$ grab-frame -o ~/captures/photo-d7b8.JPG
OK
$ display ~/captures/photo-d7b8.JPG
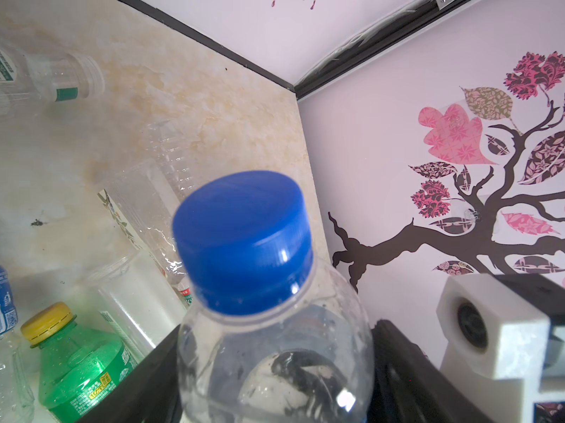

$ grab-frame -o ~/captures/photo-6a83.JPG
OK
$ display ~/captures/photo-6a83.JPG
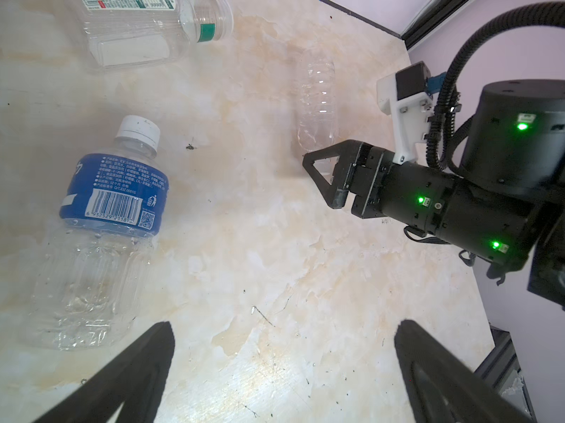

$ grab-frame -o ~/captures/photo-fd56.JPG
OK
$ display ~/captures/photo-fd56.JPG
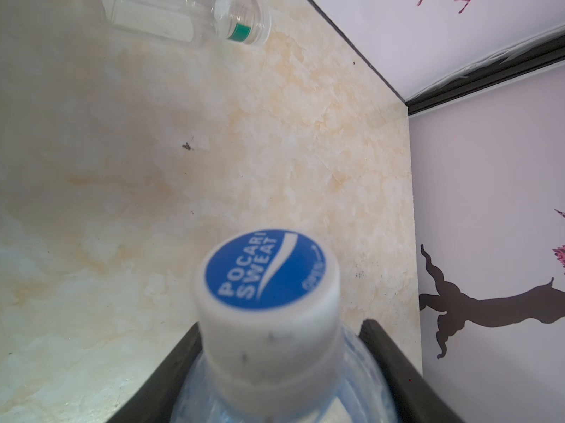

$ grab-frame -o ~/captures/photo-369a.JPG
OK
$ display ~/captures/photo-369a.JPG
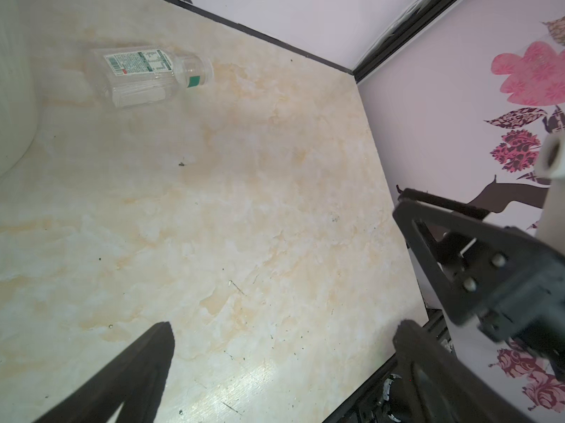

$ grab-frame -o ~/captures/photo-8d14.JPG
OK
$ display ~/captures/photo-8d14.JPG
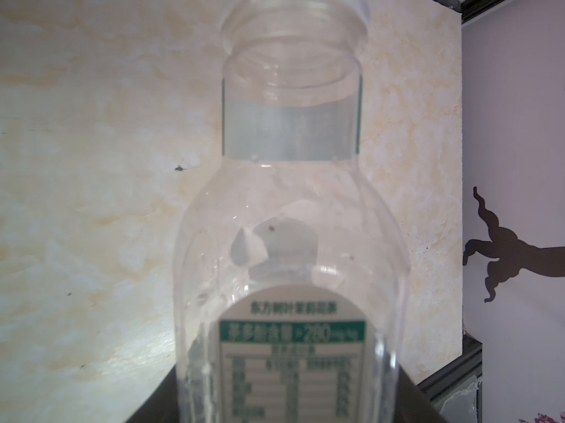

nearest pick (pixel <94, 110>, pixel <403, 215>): pixel <94, 110>
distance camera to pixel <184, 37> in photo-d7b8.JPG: 40.8 centimeters
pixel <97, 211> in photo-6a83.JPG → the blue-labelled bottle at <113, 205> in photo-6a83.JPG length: 0.9 centimeters
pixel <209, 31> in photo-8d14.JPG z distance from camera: 26.7 centimeters
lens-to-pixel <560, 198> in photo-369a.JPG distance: 16.6 centimeters
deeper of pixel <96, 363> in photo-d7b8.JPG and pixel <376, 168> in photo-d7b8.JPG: pixel <376, 168> in photo-d7b8.JPG
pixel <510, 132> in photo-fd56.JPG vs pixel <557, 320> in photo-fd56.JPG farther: pixel <510, 132> in photo-fd56.JPG
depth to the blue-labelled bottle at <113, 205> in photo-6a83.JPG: 16.1 centimeters
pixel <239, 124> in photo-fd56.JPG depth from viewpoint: 26.8 centimeters
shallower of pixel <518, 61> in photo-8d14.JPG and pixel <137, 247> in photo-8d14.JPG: pixel <137, 247> in photo-8d14.JPG
